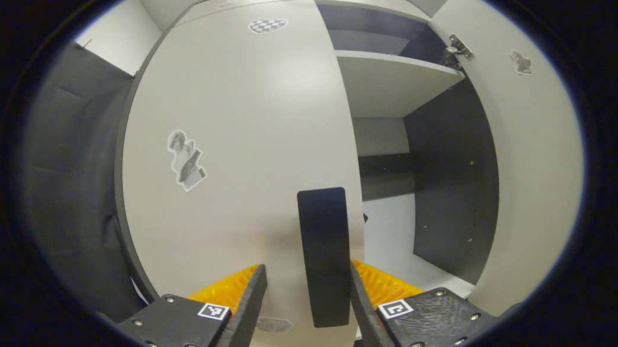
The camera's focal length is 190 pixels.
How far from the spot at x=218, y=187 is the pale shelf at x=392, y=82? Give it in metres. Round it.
Around 0.33 m.
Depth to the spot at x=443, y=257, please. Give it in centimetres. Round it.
Around 31 cm.
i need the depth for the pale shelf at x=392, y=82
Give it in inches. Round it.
Around 11 in.
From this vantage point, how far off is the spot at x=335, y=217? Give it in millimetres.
Around 115 mm.
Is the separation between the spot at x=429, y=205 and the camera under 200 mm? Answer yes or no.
No.
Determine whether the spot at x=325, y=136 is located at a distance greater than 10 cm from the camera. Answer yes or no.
Yes.
